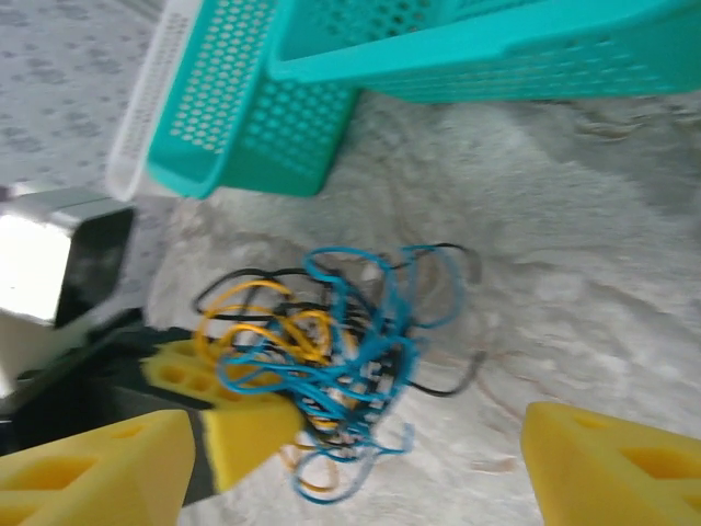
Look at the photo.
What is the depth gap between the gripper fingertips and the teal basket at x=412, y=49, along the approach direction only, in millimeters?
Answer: 119
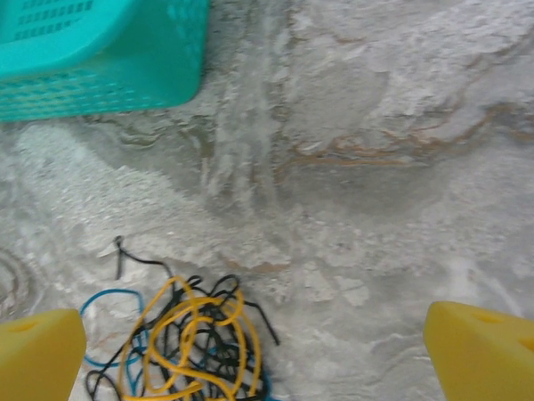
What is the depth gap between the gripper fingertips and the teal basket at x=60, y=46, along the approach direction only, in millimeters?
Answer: 51
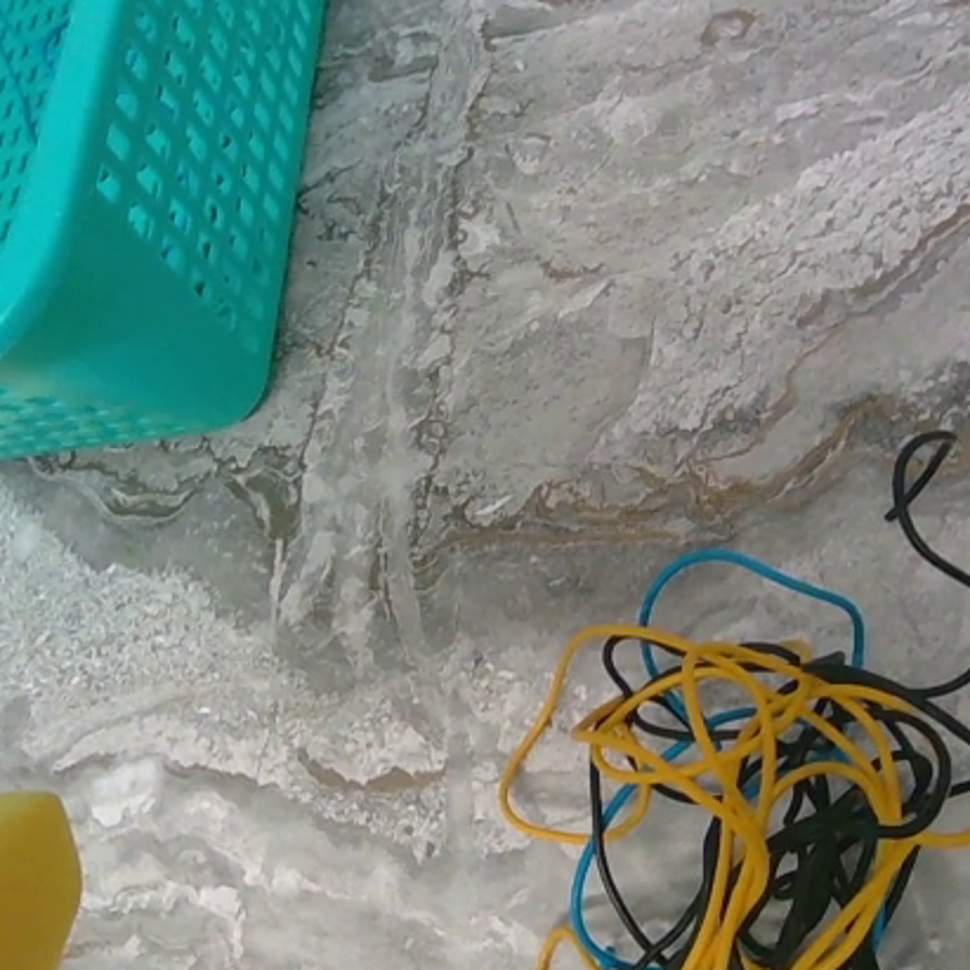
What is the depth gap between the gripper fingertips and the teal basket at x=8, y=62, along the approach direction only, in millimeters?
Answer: 344
